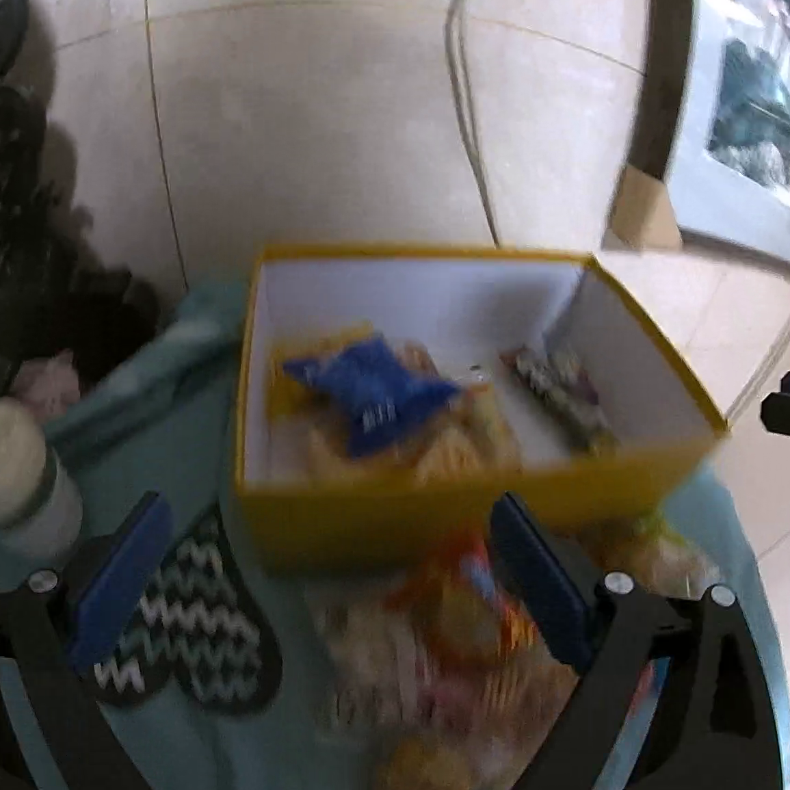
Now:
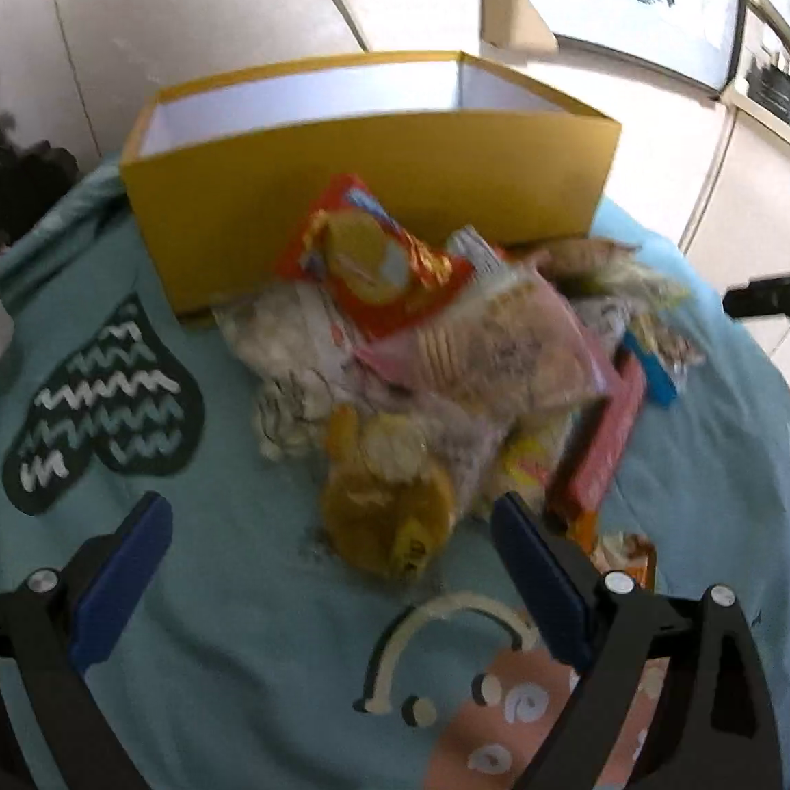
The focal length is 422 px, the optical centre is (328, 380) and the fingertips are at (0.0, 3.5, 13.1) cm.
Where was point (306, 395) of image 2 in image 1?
[382, 709]
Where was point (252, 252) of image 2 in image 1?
[355, 551]
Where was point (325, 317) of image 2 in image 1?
[413, 647]
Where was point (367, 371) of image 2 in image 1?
[437, 706]
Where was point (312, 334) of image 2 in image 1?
[398, 660]
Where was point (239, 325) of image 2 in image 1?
[330, 620]
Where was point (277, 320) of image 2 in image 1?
[369, 636]
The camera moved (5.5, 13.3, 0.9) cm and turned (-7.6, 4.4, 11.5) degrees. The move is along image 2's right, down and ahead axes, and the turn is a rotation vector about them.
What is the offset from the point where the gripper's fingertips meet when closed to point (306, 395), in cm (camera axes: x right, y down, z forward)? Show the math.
Same point in image 1: (382, 709)
Lens distortion: too large to triangulate
Depth by eye ≈ 18.3 cm
Right of the camera = (x - centre x) · depth / focal length = (306 - 328) · 18.3 / 422 = -1.0 cm
Down from the camera = (y - centre y) · depth / focal length = (395 - 380) · 18.3 / 422 = 0.7 cm
From the fingertips = (right, down, depth) - fingertips = (-1.0, 0.7, 18.3) - (0.0, 3.5, 13.1) = (-1.0, -2.8, 5.2) cm
Would the fingertips close on that exact spot? no
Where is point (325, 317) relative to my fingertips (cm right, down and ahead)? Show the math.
Same point in image 1: (413, 647)
Lens distortion: too large to triangulate
Depth by eye ≈ 19.5 cm
Right of the camera = (x - centre x) · depth / focal length = (325 - 328) · 19.5 / 422 = -0.1 cm
Down from the camera = (y - centre y) · depth / focal length = (317 - 380) · 19.5 / 422 = -2.9 cm
From the fingertips = (right, down, depth) - fingertips = (-0.1, -2.9, 19.5) - (0.0, 3.5, 13.1) = (-0.1, -6.4, 6.4) cm
Would the fingertips close on that exact spot? no
